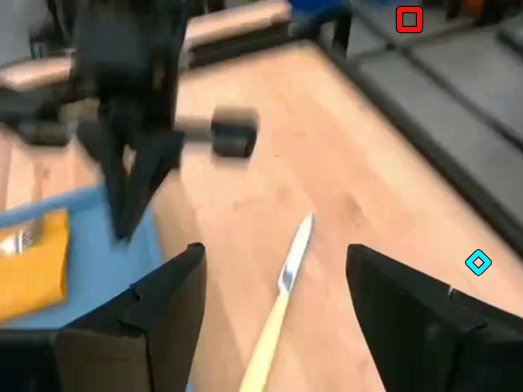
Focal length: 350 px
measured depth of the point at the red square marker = 2.3 meters.
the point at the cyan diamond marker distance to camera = 0.4 meters.
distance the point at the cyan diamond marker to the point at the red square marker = 2.4 meters.
